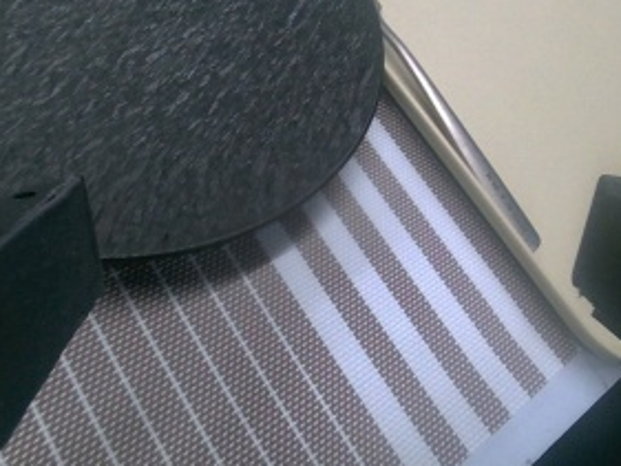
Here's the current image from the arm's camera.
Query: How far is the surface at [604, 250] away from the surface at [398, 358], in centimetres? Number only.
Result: 10.5
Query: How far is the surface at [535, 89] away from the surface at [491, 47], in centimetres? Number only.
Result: 3.2
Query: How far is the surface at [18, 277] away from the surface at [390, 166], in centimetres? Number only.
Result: 16.5
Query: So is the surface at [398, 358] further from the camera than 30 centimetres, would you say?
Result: no
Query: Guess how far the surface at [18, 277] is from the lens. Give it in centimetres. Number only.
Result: 6.5
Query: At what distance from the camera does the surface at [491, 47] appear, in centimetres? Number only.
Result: 25.0
